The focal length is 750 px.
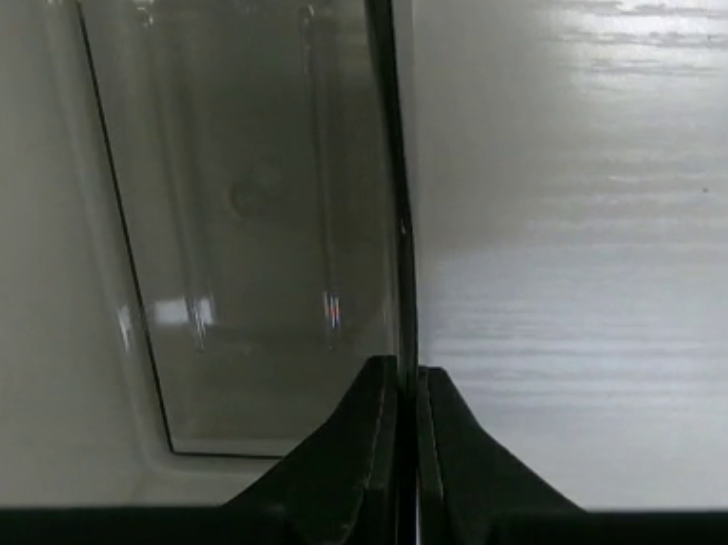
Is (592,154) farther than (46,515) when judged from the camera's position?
Yes

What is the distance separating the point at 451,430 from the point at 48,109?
0.125 m

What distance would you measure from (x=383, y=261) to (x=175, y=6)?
72 millimetres

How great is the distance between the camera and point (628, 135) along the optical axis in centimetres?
16.0

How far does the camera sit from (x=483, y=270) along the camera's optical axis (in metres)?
0.177

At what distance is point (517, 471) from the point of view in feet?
0.291

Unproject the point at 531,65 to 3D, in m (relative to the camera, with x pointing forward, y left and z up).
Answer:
(0.157, -0.036, 0.044)

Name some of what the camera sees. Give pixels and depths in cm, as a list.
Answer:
- bin (232, 131): 17.1 cm

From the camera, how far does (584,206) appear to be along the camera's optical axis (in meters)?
0.168

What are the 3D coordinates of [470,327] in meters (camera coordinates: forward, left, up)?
(0.184, -0.026, -0.014)

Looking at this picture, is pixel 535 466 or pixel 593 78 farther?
pixel 535 466

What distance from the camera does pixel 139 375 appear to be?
20.2 cm

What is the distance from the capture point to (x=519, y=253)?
0.175 m

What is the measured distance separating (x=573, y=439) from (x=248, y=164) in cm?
10.8

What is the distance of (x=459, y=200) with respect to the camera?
0.561ft

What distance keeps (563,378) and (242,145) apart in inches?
3.81

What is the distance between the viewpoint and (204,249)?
0.605 feet

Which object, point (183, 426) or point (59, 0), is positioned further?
point (183, 426)
